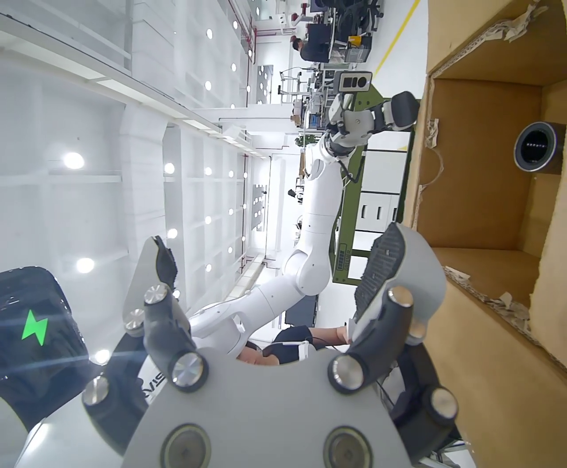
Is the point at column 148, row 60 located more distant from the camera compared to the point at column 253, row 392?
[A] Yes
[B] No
[A] Yes
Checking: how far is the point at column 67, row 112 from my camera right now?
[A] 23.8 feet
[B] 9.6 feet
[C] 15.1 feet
[B] 9.6 feet
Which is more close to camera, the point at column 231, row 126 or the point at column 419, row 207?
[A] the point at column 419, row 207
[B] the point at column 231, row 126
[A] the point at column 419, row 207
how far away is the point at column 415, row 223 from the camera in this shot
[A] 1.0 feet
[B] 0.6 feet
[A] 1.0 feet
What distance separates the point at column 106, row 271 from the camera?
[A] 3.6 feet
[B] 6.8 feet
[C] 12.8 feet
[C] 12.8 feet
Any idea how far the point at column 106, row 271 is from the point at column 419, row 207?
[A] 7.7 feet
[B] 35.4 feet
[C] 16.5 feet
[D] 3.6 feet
[C] 16.5 feet
